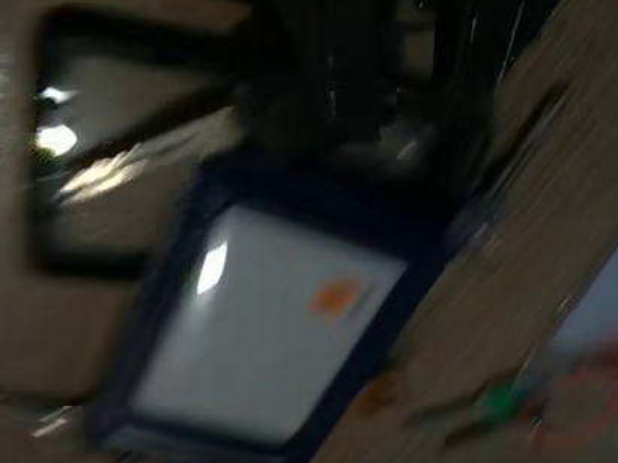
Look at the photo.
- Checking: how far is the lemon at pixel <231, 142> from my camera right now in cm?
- Not in the image.
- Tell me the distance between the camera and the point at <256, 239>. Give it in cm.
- 14.6 centimeters.
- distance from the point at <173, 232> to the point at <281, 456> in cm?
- 9.6 centimeters.
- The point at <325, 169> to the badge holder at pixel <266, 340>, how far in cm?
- 5.1 centimeters.
